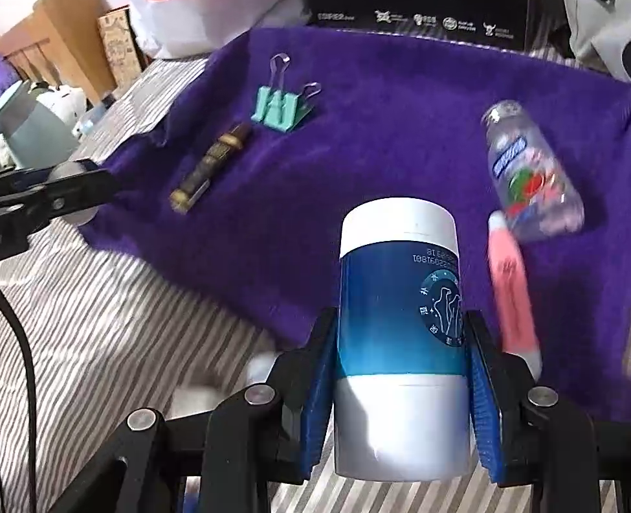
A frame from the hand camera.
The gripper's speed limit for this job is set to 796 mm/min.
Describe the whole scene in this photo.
A black gripper with blue pads holds a blue and white container above a bed-like surface with striped fabric. Behind it, a purple cloth holds a mint-green binder clip, a dark brown and gold tube, a clear bottle with colourful contents and a pink pen-like item. A black box and a pale bag sit along the far edge.
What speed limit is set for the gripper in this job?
796 mm/min
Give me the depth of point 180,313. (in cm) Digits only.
23.8
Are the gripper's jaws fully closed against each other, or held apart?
Held apart, around an object
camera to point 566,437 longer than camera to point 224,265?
nope
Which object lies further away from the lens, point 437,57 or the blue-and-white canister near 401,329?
point 437,57
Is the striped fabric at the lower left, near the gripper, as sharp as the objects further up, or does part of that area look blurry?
Part of the lower-left area near the gripper looks blurry.
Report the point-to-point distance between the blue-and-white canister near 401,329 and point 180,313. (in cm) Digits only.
18.1
